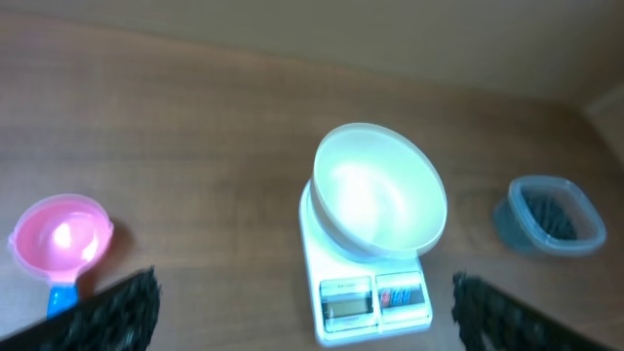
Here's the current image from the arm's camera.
Between saying the scoop at (59, 239) is on the photo's right and saying it is on the photo's left, which is the mistake, the first or the second? the first
If someone wants to set a spoon beside the scoop at (59, 239) on the side opposite the gripper, which side, left or right, in the camera's view should they use? left
